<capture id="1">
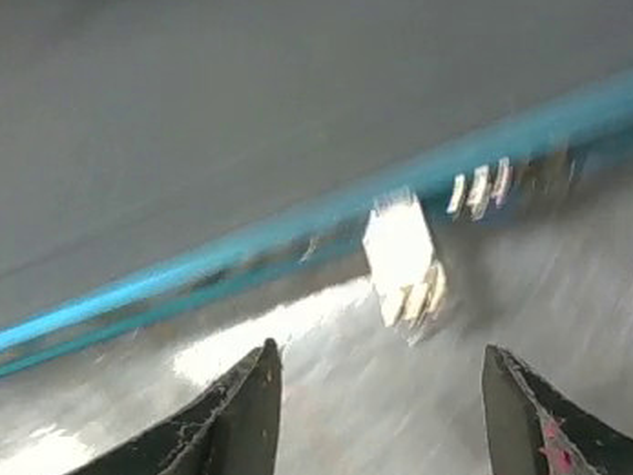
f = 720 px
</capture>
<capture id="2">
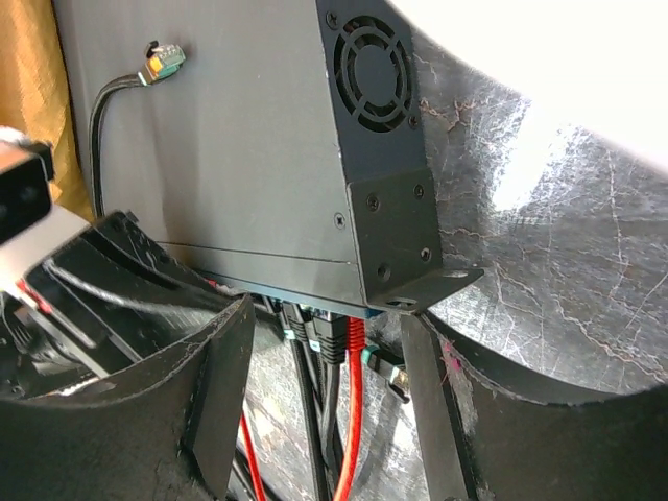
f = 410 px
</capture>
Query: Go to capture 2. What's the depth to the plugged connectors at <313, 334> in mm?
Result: 194 mm
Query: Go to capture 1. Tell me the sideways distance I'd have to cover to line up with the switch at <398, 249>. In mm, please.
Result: Right: 4 mm
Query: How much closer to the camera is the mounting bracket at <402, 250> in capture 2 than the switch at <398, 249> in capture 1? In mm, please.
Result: 31 mm
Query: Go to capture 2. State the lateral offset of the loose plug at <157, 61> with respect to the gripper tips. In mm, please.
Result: Left: 78 mm
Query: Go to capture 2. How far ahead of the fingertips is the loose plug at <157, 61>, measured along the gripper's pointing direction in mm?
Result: 108 mm
